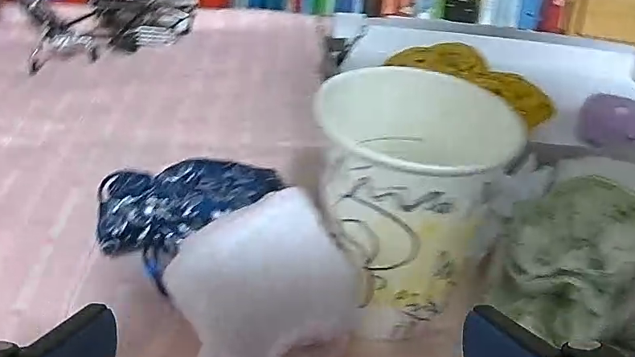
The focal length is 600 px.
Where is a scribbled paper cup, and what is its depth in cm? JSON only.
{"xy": [419, 144], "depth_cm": 24.3}
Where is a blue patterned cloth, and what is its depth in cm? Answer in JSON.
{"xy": [147, 213], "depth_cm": 25.4}
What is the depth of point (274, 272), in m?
0.205
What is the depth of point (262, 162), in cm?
34.6
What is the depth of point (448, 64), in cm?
40.4
